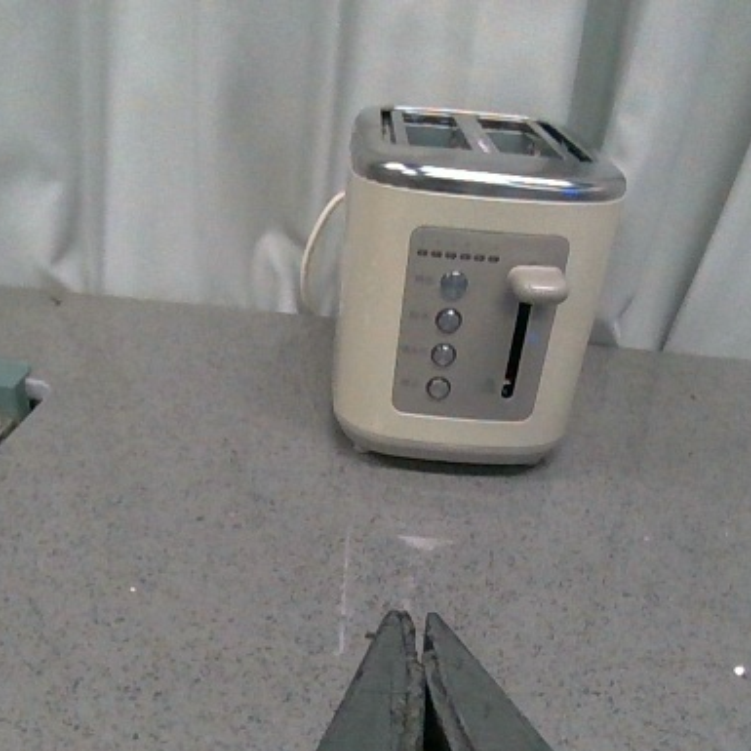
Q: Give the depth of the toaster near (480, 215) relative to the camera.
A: 40.0cm
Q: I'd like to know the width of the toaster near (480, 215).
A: 14.3cm
